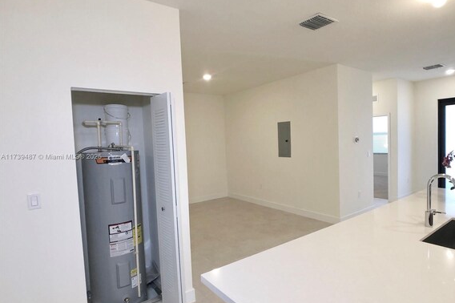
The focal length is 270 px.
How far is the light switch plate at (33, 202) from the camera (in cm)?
184.4
